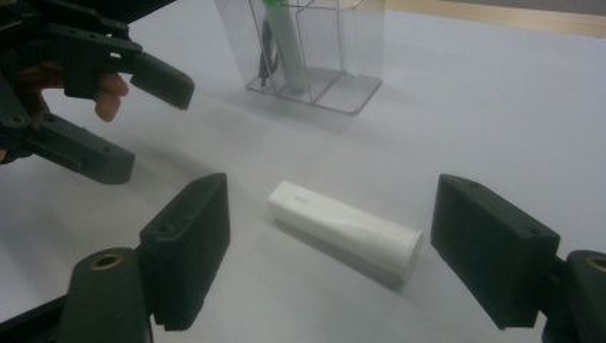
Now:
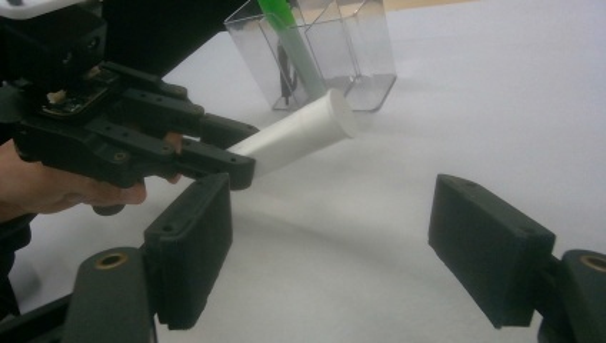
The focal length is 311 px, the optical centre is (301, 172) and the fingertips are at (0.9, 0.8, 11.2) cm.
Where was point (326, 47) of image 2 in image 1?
[315, 35]
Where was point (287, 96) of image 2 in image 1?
[265, 78]
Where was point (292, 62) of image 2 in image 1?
[276, 42]
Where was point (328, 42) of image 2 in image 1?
[318, 29]
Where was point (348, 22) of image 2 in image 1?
[344, 13]
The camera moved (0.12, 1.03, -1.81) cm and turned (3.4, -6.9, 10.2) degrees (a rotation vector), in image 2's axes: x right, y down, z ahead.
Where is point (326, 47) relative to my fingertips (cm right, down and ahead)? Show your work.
Match in image 1: (315, 35)
Lens distortion: small
Corrected for the turn = (315, 35) rotated by (-3.4, 6.9, -10.2) degrees = (329, 52)
Parallax in y = 52 - 47 = 5 px, too small to triangulate
Depth by eye ≈ 24.6 cm
Right of the camera = (x - centre x) · depth / focal length = (326 - 301) · 24.6 / 311 = 2.0 cm
Down from the camera = (y - centre y) · depth / focal length = (47 - 172) · 24.6 / 311 = -9.9 cm
From the fingertips = (right, down, depth) - fingertips = (2.0, -9.9, 24.6) - (0.9, 0.8, 11.2) = (1.1, -10.7, 13.4) cm
Between the fingers? no
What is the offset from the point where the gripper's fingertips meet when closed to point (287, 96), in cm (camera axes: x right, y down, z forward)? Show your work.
Match in image 1: (265, 78)
Lens distortion: small
Corrected for the turn = (265, 78) rotated by (-3.4, 6.9, -10.2) degrees = (289, 103)
Parallax in y = 103 - 96 = 7 px, too small to triangulate
Depth by eye ≈ 31.4 cm
Right of the camera = (x - centre x) · depth / focal length = (287 - 301) · 31.4 / 311 = -1.4 cm
Down from the camera = (y - centre y) · depth / focal length = (96 - 172) · 31.4 / 311 = -7.7 cm
From the fingertips = (right, down, depth) - fingertips = (-1.4, -7.7, 31.4) - (0.9, 0.8, 11.2) = (-2.3, -8.5, 20.2) cm
Between the fingers? no
